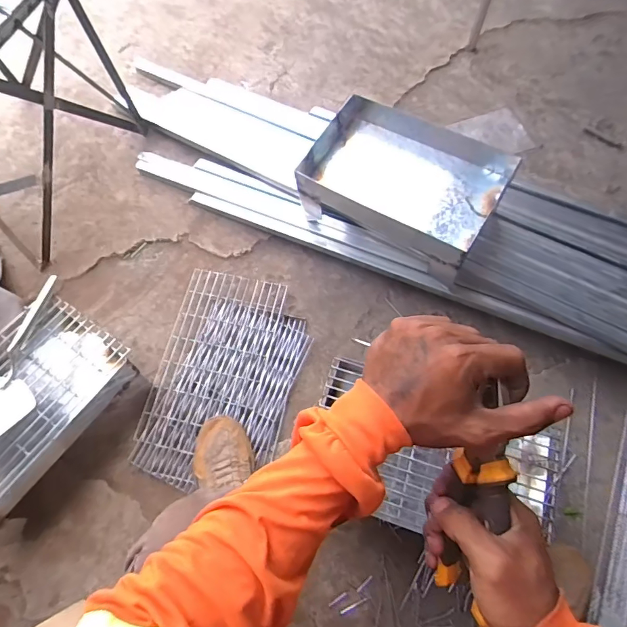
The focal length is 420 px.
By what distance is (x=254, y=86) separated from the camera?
1215 millimetres

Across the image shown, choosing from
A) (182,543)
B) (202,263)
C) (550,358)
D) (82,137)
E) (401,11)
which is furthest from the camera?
(401,11)

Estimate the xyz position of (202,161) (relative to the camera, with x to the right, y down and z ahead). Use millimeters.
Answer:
(-293, -400, 1098)

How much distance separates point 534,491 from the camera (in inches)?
25.92

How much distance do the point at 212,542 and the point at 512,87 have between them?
1.337m

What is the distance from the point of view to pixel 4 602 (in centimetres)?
74.1

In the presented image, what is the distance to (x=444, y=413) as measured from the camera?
282 millimetres

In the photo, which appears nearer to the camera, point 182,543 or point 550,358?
point 182,543

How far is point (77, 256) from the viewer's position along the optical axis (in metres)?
1.016

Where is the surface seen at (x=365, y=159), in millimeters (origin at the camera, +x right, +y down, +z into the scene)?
(119, -349, 945)

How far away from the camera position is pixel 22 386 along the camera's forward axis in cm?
71.3

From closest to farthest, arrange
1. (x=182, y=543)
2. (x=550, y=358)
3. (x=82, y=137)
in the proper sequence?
(x=182, y=543), (x=550, y=358), (x=82, y=137)

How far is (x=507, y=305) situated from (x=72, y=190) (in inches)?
43.40

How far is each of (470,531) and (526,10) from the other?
154.8 cm

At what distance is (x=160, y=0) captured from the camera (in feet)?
4.543

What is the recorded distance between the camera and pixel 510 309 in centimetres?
86.6

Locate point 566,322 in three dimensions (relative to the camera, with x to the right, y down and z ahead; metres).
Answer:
(0.495, 0.018, 0.817)

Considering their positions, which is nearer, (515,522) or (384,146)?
(515,522)

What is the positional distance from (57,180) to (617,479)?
4.782 ft

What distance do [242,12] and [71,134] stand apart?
667 millimetres

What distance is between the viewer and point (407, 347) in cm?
30.3

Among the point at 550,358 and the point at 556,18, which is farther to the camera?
the point at 556,18

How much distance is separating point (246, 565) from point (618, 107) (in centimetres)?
137.9
